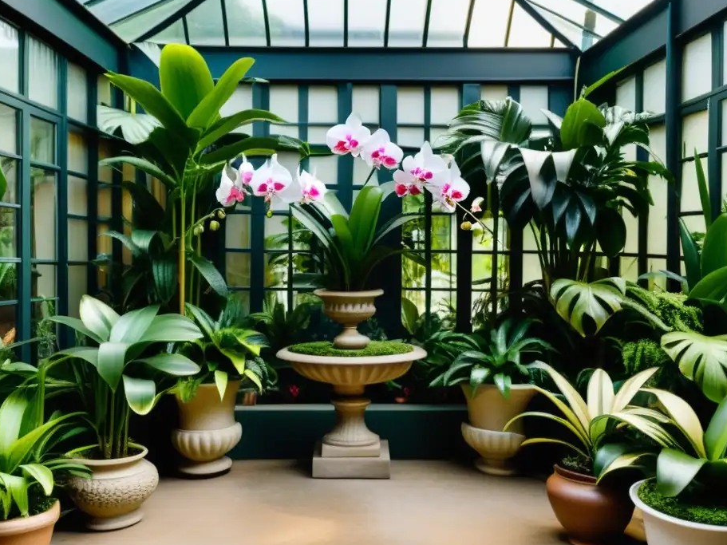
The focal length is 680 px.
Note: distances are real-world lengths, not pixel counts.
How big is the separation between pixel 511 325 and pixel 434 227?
96 centimetres

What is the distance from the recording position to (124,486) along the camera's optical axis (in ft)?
9.22

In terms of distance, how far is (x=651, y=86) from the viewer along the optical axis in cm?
379

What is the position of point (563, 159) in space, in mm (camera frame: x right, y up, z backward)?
(940, 530, -3194)

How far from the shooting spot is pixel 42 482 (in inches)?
87.4

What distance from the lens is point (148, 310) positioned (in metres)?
3.01

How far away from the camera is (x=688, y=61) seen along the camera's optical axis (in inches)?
136

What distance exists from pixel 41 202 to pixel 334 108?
192cm

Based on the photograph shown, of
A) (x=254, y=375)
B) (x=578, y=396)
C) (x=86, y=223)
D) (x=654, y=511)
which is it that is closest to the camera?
(x=654, y=511)

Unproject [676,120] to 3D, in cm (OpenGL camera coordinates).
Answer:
(163, 79, -351)

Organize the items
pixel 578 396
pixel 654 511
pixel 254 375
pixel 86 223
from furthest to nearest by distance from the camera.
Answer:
pixel 86 223, pixel 254 375, pixel 578 396, pixel 654 511

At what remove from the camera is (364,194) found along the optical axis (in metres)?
3.58

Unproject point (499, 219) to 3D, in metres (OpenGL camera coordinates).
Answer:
(0.88, 0.34, -4.43)

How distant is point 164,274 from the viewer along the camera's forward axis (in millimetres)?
3501

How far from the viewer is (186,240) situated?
3.72 meters

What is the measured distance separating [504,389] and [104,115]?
2.51m

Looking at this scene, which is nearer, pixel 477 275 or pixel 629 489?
pixel 629 489

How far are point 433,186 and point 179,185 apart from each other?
4.33 feet

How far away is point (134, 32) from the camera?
14.4ft

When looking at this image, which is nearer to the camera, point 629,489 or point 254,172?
point 629,489

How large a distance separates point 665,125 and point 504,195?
3.06ft

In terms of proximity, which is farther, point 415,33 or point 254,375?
point 415,33
